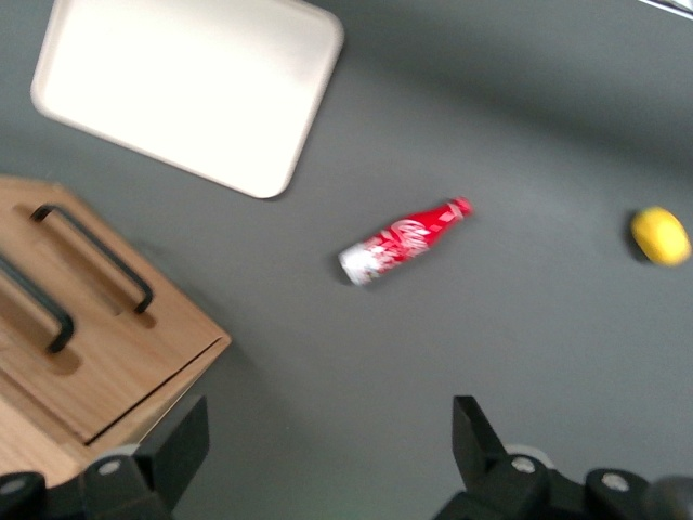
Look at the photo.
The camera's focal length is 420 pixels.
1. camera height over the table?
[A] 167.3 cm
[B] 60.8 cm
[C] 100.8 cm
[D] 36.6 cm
[B] 60.8 cm
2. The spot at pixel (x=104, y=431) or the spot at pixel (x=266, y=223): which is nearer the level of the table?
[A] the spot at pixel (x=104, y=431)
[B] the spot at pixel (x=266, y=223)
[B] the spot at pixel (x=266, y=223)
